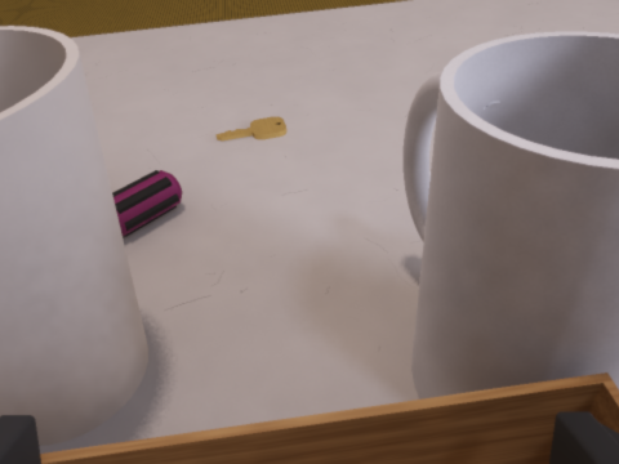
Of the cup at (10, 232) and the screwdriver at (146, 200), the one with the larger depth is the screwdriver.
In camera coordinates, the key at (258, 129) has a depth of 32.1 cm.
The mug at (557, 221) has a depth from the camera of 9.8 cm.
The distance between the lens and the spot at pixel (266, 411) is 17.4 cm.
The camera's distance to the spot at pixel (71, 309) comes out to 14.0 cm.
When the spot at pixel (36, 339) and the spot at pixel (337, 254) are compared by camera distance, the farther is the spot at pixel (337, 254).
